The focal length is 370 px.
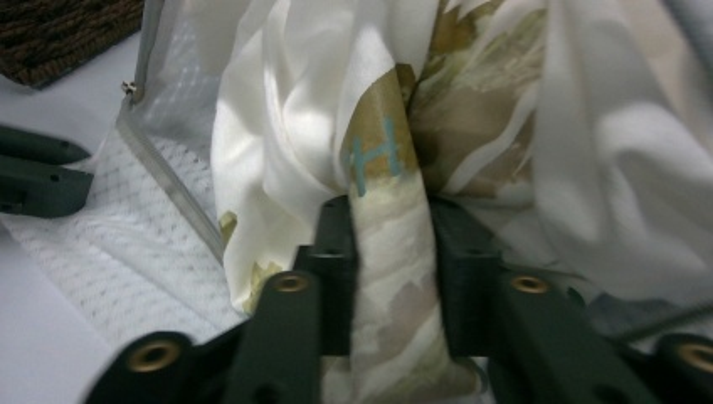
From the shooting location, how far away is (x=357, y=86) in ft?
0.289

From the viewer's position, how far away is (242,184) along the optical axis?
0.118 metres

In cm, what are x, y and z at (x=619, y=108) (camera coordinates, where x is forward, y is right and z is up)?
(7.0, 5.1, 1.8)

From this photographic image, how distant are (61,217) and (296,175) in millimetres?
116

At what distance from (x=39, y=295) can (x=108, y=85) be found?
4.59 inches

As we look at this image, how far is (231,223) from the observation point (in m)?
0.117

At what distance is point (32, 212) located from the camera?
142 mm

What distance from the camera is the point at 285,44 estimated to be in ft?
0.326

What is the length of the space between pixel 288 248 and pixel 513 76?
0.263ft

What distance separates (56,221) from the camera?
146 millimetres

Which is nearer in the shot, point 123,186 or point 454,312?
point 454,312

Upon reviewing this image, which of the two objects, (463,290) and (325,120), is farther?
(325,120)

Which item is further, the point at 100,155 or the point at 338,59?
the point at 100,155

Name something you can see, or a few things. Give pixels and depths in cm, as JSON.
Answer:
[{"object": "printed cloth", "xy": [387, 160], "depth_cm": 8.5}]

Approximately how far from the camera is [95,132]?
0.175m

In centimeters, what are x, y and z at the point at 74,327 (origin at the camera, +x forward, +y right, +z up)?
(12.9, -10.0, -4.5)

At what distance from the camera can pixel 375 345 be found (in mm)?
76

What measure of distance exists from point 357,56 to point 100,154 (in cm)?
13.5
